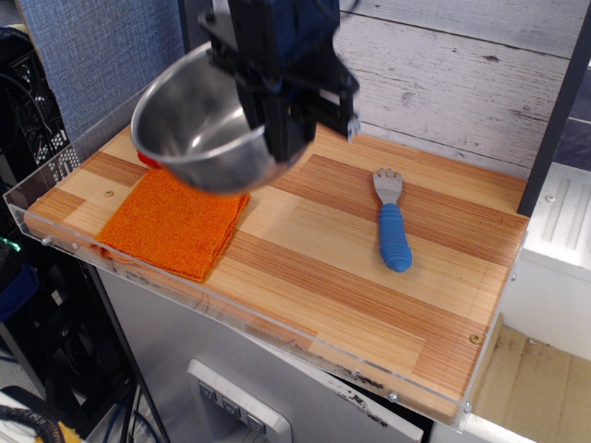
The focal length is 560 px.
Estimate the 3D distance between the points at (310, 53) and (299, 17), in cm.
1.8
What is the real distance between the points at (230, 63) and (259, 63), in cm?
4.1
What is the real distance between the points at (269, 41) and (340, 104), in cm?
4.2
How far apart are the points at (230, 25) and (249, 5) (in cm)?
4.6
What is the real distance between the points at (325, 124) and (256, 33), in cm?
5.3
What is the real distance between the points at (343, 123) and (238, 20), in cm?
6.6
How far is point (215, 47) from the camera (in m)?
0.304
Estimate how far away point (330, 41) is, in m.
0.268
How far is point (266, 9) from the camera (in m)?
0.235
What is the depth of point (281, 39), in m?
0.250
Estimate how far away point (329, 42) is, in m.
0.267
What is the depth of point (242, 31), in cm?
25.8
